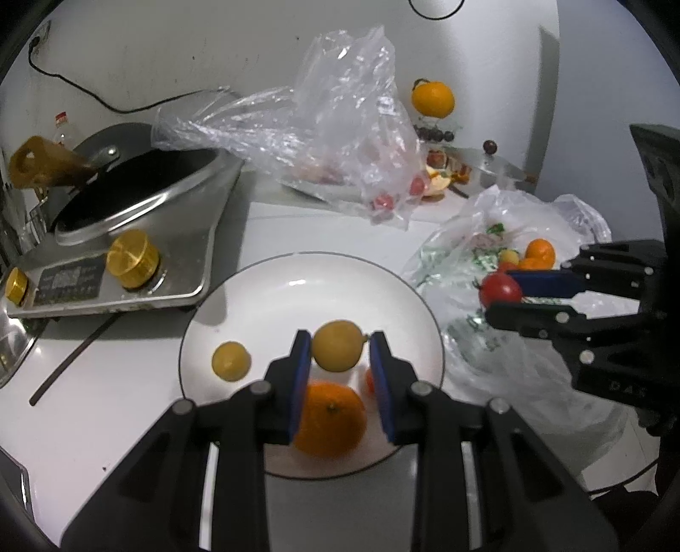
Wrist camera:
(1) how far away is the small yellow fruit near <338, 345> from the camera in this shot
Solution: Approximately 11.1 cm.
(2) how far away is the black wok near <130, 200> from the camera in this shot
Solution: Approximately 19.4 cm.
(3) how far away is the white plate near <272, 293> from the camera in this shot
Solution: Approximately 21.3 cm.
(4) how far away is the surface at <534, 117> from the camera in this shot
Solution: Approximately 60.8 cm.
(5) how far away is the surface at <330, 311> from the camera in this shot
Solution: Approximately 21.0 cm.
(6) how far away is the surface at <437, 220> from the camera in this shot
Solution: Approximately 34.1 cm.
